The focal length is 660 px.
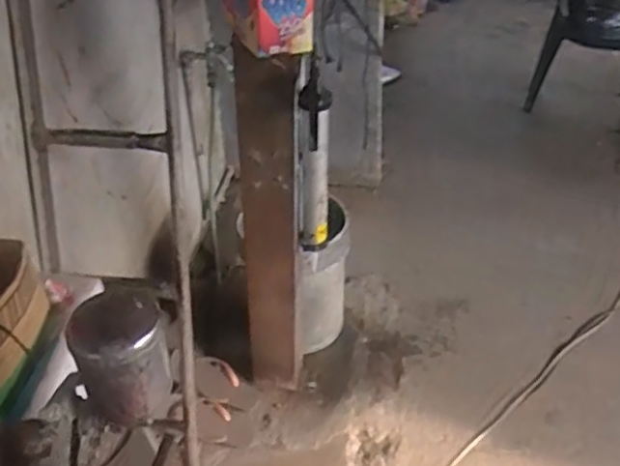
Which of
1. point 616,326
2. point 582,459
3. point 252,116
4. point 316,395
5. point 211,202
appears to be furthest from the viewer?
point 211,202

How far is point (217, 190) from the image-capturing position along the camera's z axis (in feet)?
8.85

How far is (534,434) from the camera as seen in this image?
1.77 m

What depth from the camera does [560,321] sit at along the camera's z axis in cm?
215.9

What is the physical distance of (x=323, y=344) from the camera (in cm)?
203.5

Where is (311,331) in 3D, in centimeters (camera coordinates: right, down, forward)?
(0.4, 29.0, 196.4)

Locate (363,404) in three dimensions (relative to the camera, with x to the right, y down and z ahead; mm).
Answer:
(150, 480, 1860)

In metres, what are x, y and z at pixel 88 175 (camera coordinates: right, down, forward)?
(-0.509, -0.132, 1.524)

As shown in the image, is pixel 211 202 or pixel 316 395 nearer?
pixel 316 395

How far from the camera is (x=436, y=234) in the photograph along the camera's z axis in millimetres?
2685

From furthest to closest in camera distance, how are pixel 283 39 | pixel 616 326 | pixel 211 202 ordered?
pixel 211 202 > pixel 616 326 > pixel 283 39

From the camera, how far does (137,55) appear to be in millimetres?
1720

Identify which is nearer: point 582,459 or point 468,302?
point 582,459

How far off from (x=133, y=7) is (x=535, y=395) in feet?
4.93

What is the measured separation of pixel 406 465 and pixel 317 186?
0.77 metres

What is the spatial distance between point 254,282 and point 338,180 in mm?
1197

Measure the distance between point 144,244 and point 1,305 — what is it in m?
1.17

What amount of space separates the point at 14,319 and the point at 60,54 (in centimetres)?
80.0

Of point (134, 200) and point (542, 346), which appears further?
point (542, 346)

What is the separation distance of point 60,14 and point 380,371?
4.146 ft

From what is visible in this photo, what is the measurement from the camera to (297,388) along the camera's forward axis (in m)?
1.90

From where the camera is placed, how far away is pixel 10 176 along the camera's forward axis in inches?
47.65

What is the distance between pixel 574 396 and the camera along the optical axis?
189.0cm
